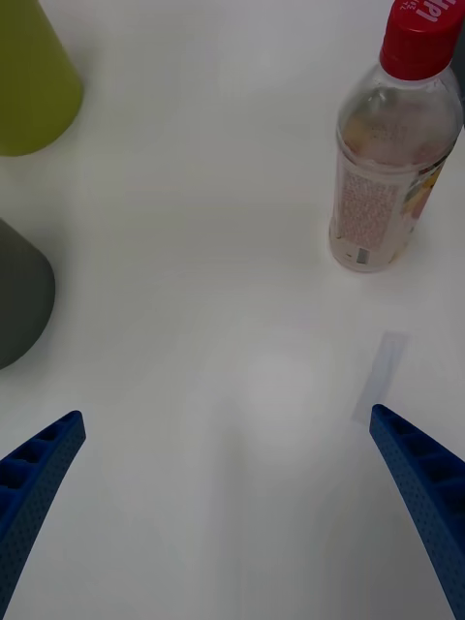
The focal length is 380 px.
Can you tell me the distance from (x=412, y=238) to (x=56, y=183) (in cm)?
40.1

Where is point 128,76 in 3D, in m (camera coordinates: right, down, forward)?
(-0.131, -0.302, 0.482)

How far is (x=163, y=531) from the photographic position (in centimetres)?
31.6

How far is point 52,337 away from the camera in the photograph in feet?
1.29

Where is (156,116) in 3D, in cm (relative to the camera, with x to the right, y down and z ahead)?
(-8.9, -23.3, 45.1)

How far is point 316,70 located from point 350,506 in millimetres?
439

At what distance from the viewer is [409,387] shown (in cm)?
30.7

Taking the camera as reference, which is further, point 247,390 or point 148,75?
point 148,75

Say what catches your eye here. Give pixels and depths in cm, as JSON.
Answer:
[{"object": "bottle", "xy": [391, 185], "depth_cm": 22.2}]

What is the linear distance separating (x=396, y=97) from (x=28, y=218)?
0.42 m

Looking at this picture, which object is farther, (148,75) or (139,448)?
(148,75)

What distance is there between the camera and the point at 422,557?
272 millimetres

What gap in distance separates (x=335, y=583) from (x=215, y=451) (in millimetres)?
130

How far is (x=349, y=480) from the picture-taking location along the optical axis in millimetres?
296

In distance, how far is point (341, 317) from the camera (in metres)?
0.34

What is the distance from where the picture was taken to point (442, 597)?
264mm

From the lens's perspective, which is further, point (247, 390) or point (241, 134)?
point (241, 134)

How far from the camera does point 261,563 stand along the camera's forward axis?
293 millimetres
